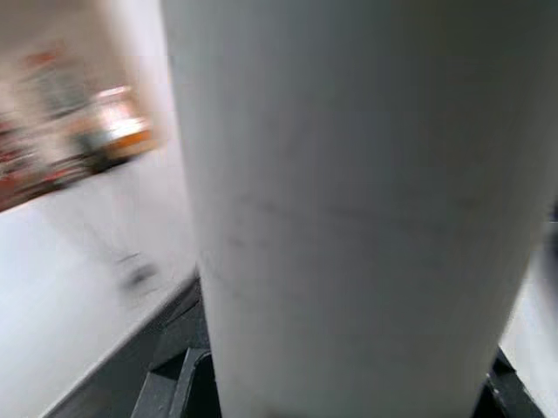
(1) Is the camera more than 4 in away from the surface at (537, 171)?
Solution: No
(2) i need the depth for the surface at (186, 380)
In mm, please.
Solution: 61 mm
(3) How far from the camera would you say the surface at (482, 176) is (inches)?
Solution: 1.7 in
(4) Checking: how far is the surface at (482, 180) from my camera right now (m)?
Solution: 0.042 m
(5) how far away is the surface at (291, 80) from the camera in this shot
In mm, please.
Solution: 39 mm
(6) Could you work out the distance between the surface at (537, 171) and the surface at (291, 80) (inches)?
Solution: 1.3 in
